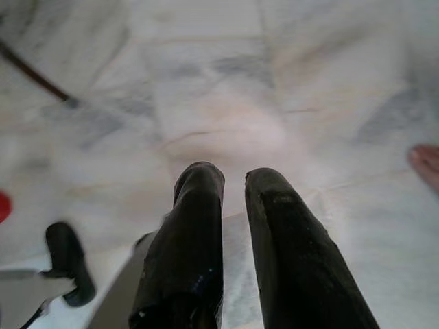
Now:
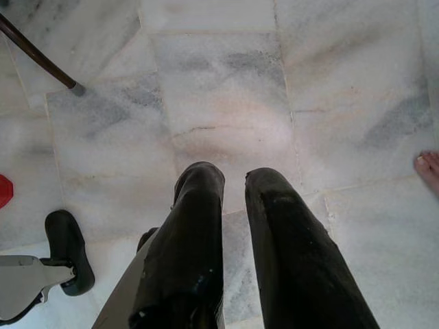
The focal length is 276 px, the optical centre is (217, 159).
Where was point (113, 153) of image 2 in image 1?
[109, 162]
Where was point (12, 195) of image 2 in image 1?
[10, 210]
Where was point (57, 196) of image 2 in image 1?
[56, 208]
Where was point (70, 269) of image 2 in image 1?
[72, 280]
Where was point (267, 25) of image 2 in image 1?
[255, 28]
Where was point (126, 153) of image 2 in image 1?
[122, 162]
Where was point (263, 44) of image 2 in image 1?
[251, 47]
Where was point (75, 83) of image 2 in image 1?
[68, 96]
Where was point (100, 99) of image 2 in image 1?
[94, 110]
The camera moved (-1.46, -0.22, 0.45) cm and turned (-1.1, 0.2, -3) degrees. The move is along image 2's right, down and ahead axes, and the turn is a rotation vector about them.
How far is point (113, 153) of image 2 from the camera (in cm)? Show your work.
Match in image 1: (109, 162)
Lens distortion: small
Without the rotation = (109, 162) rotated by (1.1, -0.2, 3) degrees = (108, 151)
Shift in x = 108 - 113 = -5 px, too small to triangulate
Estimated depth: about 63.4 cm
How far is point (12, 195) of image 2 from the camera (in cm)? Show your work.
Match in image 1: (10, 210)
Lens distortion: small
Without the rotation = (10, 210) rotated by (1.1, -0.2, 3) degrees = (7, 194)
Shift in x = 7 - 12 = -5 px, too small to triangulate
Estimated depth: about 63.0 cm
